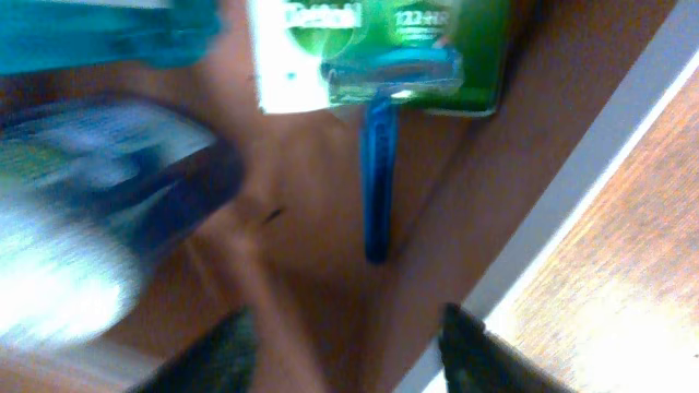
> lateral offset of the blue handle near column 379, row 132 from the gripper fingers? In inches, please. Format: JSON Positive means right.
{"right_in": 0.5}
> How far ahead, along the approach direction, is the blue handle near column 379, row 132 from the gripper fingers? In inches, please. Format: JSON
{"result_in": 2.8}
